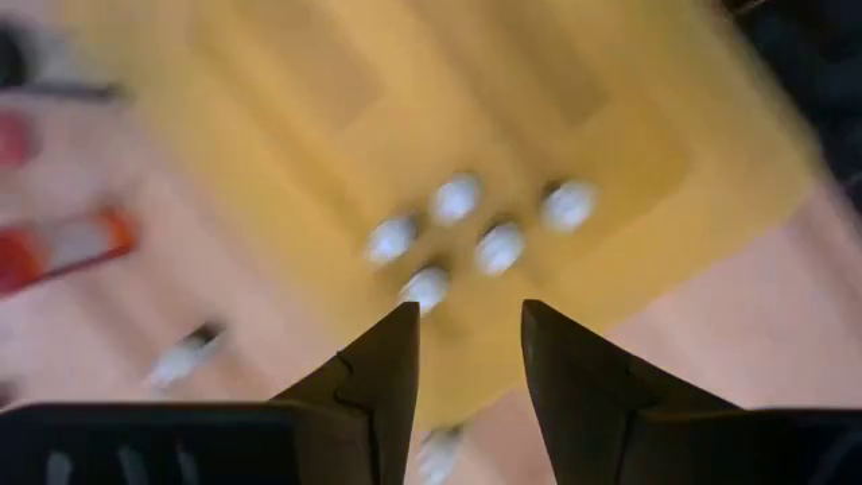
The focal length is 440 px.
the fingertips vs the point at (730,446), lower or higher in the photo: higher
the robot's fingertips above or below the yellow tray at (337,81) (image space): below
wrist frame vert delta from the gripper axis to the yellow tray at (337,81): 6 centimetres up
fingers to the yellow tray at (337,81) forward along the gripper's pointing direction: 15 centimetres
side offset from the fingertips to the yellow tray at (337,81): 6 centimetres to the left
